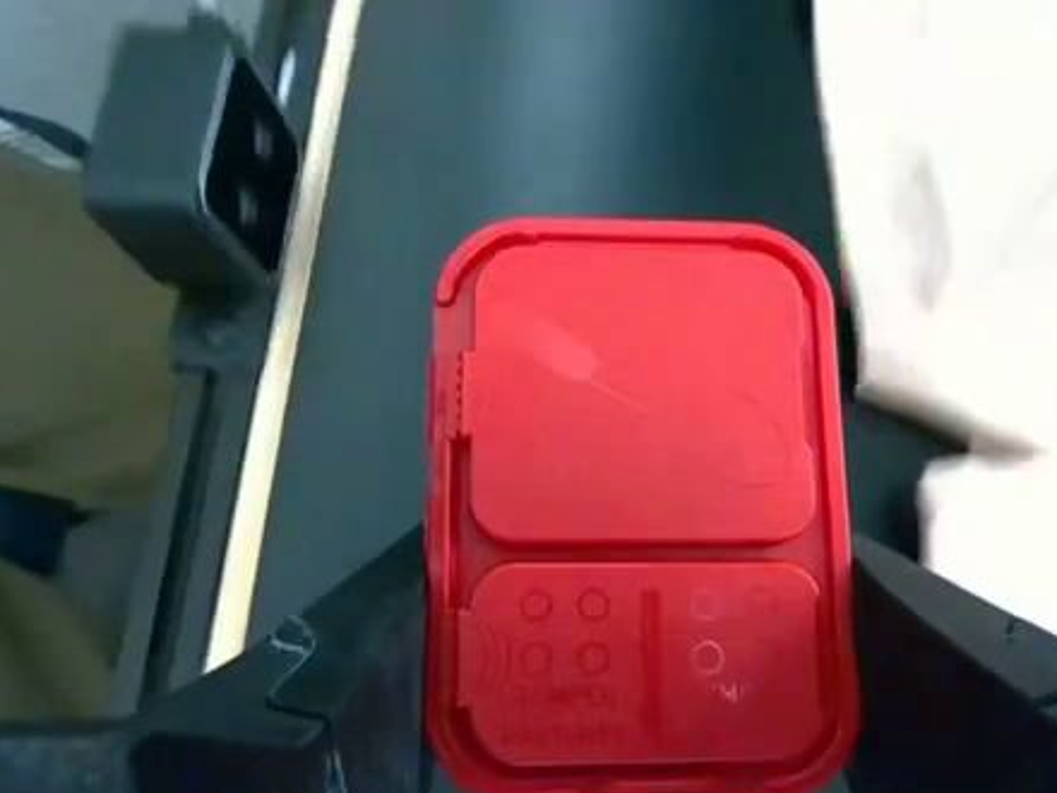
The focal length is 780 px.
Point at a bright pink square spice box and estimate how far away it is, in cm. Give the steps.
Position in the image: (630, 481)
Opposite edges: (428, 513), (846, 507)
Apparent size = sqrt((846 - 428)^2 + (513 - 507)^2) = 418 px
Physical size ≈ 4.6 cm
Depth = focal length * physical size / apparent size = 780 * 4.6 / 418 = 8.6 cm
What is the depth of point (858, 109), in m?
0.230
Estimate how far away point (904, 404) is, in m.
0.201
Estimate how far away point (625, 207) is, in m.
0.222
